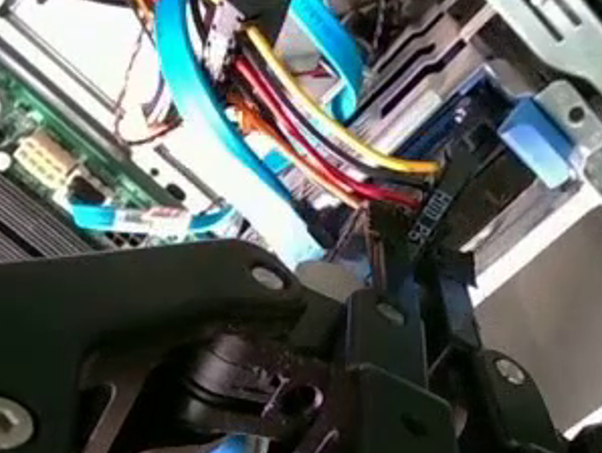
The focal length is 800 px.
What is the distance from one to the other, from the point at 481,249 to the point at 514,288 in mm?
133

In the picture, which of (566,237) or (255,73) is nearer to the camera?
(255,73)

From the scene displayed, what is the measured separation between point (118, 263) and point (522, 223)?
11.2cm

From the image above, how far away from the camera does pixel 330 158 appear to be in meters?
0.165

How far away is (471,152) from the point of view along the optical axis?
172 mm

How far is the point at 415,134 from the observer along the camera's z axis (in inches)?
7.16

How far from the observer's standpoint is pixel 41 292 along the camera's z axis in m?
0.089

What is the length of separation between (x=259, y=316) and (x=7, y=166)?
242 mm

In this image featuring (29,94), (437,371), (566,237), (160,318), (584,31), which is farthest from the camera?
(29,94)

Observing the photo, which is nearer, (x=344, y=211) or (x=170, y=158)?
(x=344, y=211)

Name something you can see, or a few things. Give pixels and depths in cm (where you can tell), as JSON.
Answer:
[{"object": "flat blue data cable", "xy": [205, 87]}, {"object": "blue carrier", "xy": [538, 138], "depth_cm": 16.4}]

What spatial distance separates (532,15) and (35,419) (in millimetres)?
118

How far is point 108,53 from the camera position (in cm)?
32.5

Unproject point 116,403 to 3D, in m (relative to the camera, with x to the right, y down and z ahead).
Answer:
(-0.022, 0.021, 0.095)

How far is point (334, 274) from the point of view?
0.440ft

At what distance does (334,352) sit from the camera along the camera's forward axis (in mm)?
113

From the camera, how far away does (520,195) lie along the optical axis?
0.591ft

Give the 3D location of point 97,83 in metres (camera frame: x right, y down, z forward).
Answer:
(-0.079, -0.055, 0.329)
